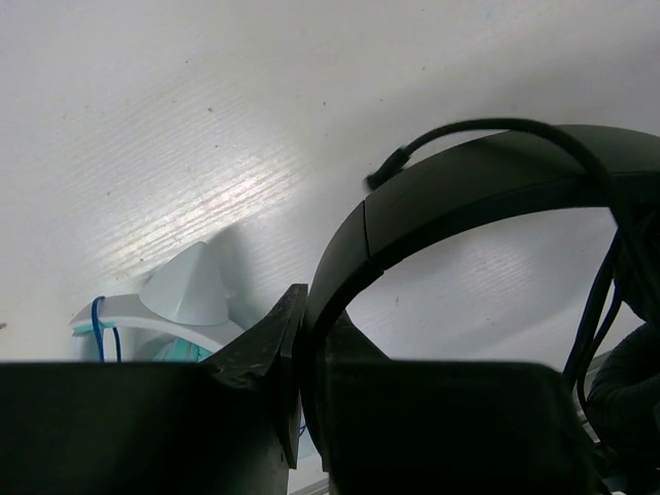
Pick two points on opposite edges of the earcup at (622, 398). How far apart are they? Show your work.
Actual size ≈ 3.9 cm
Edges: (622, 340), (622, 454)
Size in pixels = 454 - 340 = 114 px
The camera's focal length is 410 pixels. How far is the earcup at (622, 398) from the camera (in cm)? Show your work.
Distance from the camera = focal length × actual size / size in pixels = 410 × 3.9 / 114 = 14.0 cm
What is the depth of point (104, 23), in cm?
24.6
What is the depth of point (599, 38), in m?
0.257
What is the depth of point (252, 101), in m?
0.258
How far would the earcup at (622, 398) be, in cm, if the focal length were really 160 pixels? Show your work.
Distance from the camera = focal length × actual size / size in pixels = 160 × 3.9 / 114 = 5.5 cm
